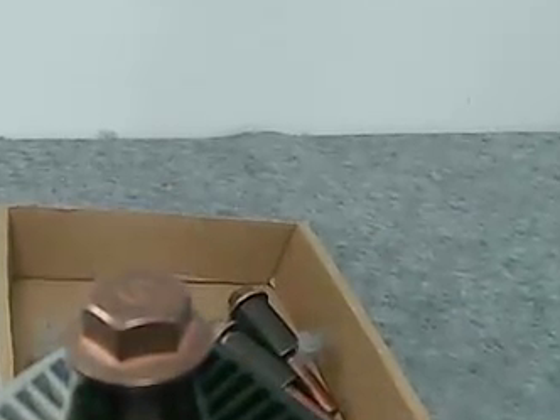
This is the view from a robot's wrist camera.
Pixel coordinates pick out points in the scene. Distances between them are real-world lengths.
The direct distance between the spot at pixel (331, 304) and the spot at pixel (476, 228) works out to 21 cm.
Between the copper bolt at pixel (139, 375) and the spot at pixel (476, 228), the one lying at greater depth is the spot at pixel (476, 228).
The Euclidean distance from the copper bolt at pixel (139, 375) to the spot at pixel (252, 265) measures 36 cm.
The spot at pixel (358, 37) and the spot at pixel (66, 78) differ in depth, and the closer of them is the spot at pixel (66, 78).
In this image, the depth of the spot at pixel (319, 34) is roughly 63 cm.
